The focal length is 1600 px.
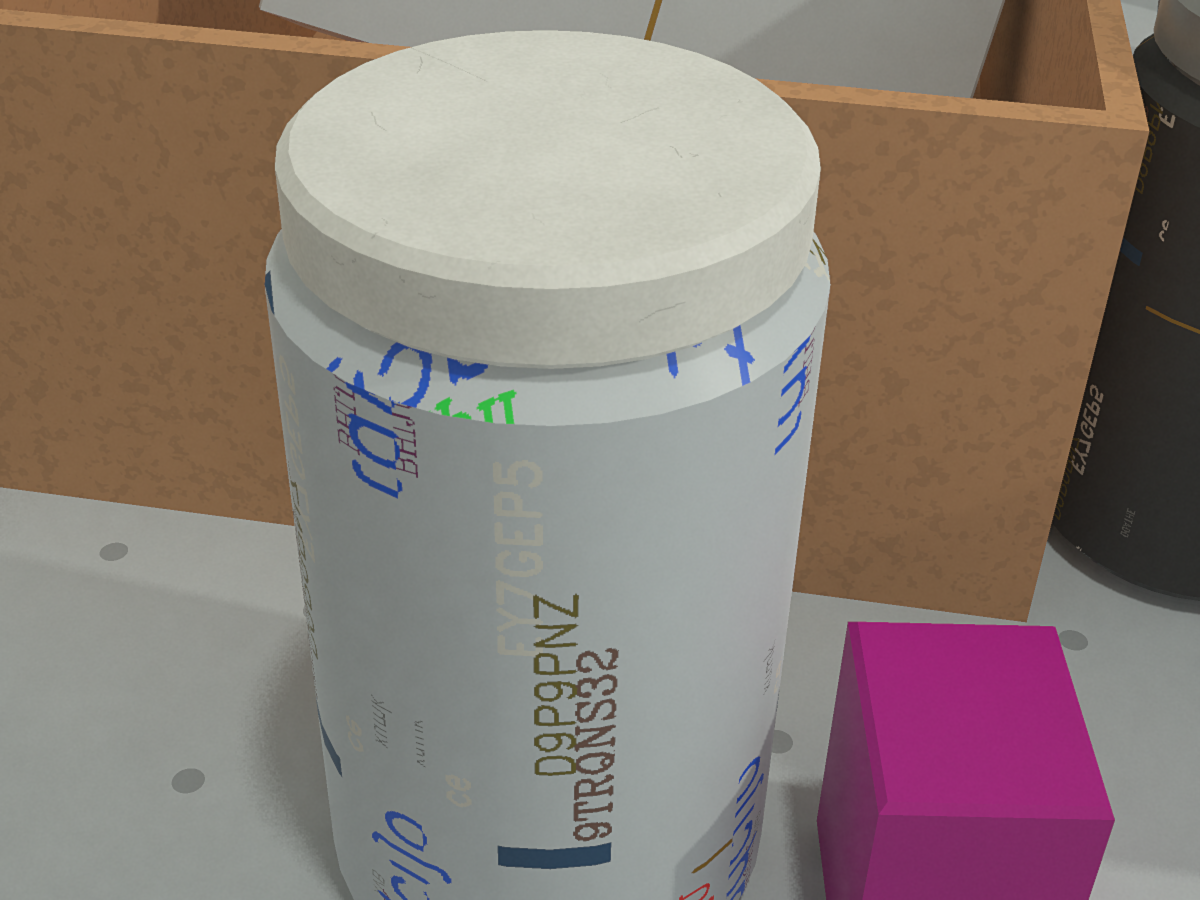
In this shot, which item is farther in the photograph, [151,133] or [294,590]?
[294,590]

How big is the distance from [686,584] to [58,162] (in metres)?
0.18

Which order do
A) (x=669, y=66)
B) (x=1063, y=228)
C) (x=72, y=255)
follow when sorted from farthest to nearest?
(x=72, y=255) > (x=1063, y=228) > (x=669, y=66)

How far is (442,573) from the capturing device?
218mm

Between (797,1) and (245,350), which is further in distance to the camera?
(797,1)

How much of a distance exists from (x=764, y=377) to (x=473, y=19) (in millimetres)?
259

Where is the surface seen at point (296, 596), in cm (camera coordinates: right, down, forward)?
(-6.8, 3.3, 36.0)

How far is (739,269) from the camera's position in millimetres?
201

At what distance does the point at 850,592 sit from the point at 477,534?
16.8cm

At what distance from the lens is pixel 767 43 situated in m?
0.44

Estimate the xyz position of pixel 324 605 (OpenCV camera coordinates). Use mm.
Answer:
(-42, 24, 243)

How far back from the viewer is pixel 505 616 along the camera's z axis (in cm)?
22.0

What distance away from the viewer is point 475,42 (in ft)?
0.80

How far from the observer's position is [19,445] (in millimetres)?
379

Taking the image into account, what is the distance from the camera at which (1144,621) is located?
35.9 cm

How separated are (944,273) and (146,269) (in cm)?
16.7

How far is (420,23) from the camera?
1.441ft

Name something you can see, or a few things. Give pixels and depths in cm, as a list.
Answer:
- block (959, 768): 25.0 cm
